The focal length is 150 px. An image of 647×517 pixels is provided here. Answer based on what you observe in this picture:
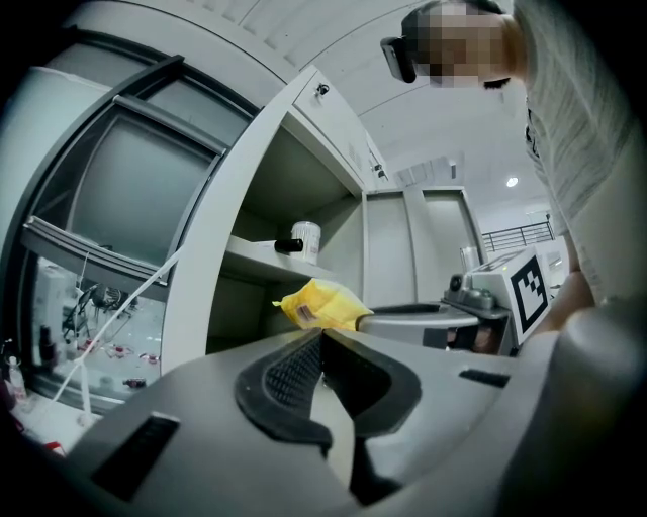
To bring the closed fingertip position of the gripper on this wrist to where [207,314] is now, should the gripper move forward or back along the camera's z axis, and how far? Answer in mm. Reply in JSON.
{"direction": "back", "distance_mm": 21}

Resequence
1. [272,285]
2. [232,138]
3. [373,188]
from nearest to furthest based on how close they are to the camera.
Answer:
[373,188] < [272,285] < [232,138]

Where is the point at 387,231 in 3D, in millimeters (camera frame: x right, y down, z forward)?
(140, -58, 315)

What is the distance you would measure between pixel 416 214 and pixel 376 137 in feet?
6.224

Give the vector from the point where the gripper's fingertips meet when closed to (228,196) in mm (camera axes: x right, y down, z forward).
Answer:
(-88, -106, 2)

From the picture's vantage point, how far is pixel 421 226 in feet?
0.926

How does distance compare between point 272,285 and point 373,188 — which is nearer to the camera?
point 373,188

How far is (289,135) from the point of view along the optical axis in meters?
0.241

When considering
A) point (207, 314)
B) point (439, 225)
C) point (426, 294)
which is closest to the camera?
point (207, 314)

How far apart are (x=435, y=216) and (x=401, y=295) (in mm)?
195

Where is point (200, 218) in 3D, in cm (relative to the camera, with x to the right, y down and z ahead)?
(-9.0, -2.9, 9.3)

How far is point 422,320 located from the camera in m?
0.106

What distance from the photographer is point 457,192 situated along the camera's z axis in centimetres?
27.7

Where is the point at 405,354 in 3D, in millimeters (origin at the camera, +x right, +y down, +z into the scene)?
(38, 45, 59)

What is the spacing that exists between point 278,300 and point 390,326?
1.410ft

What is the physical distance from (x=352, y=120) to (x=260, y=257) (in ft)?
1.900

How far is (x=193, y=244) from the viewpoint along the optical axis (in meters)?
0.088

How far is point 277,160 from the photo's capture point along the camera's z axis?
304 mm

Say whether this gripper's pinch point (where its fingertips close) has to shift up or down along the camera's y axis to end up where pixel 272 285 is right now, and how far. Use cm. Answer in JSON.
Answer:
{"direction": "down", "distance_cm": 4.5}

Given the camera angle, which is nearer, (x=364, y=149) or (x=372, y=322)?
(x=372, y=322)

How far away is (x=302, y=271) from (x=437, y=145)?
7.471 feet

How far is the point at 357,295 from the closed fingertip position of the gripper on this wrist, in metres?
0.208

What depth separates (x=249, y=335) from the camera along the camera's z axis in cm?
48.0

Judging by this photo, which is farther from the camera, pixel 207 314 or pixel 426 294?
pixel 426 294

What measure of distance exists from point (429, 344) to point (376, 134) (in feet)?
7.074

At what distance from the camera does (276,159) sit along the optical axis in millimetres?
302

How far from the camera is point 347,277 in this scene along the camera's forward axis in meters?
0.336
